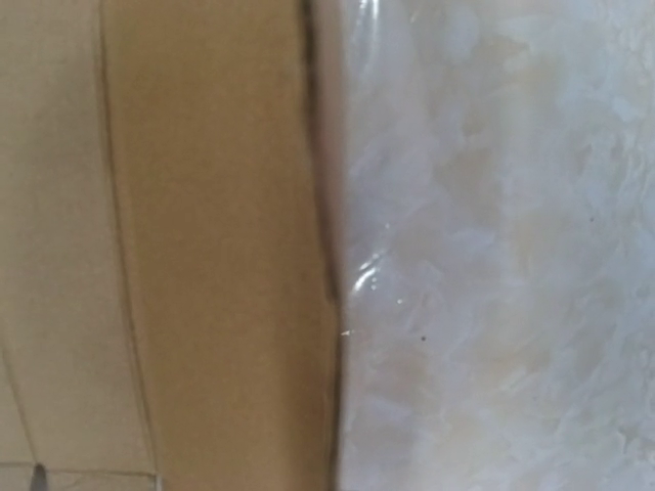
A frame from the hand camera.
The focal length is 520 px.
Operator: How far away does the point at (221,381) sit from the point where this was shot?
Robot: I'd estimate 19.1 cm.
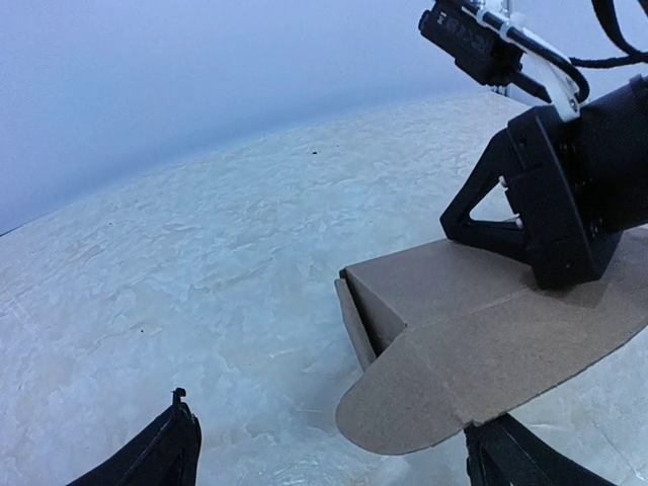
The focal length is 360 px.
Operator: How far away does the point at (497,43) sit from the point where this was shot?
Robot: I'd estimate 12.6 cm.
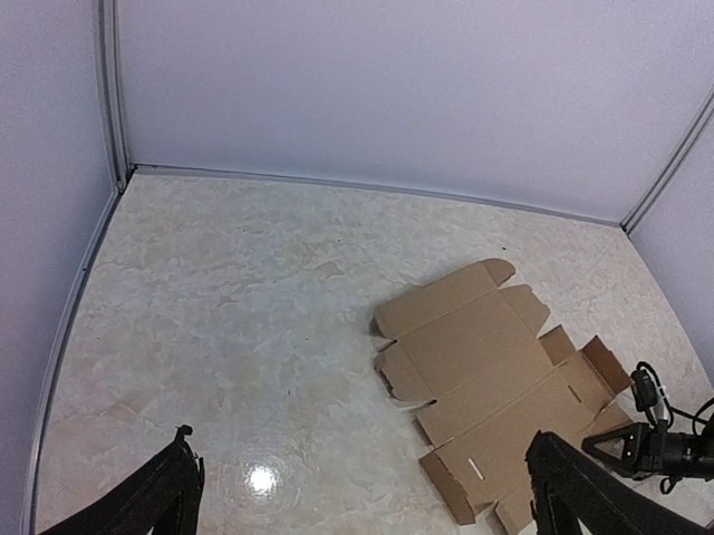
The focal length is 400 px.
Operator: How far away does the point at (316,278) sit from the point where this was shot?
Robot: I'd estimate 52.7 cm.
